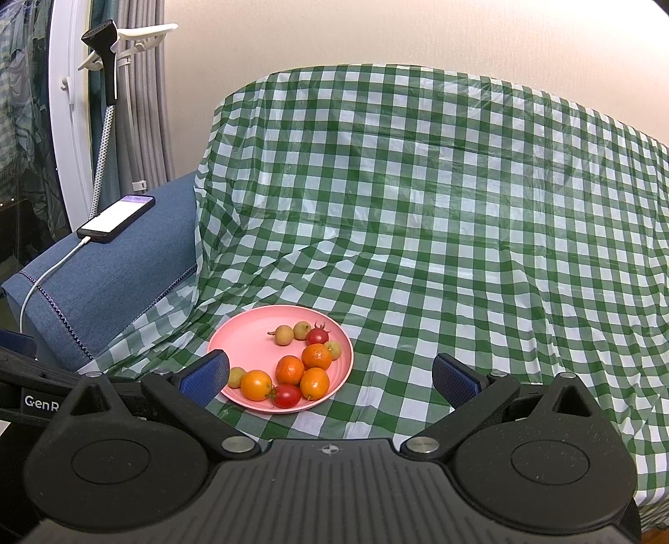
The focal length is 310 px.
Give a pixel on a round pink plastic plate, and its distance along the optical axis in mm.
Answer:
(238, 335), 449 mm

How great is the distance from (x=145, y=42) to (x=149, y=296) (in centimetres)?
70.0

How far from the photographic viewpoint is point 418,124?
0.657 metres

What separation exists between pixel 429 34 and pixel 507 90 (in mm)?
269

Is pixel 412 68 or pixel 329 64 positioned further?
pixel 329 64

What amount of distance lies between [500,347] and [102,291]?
60.3 centimetres

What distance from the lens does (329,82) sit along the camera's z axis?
26.47 inches

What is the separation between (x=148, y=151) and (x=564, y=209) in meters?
1.282

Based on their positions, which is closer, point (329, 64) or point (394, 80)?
point (394, 80)

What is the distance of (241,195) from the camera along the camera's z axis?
0.688 meters

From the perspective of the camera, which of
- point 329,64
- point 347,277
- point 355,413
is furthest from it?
point 329,64

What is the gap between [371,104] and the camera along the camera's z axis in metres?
0.666

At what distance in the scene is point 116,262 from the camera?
38.4 centimetres

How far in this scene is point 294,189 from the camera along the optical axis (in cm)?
72.1

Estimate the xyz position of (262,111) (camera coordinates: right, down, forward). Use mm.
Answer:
(-173, -428, 705)

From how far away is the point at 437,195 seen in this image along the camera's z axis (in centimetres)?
67.5

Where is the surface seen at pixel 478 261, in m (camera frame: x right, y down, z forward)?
(0.317, -0.039, 0.617)

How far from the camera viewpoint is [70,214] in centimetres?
86.6
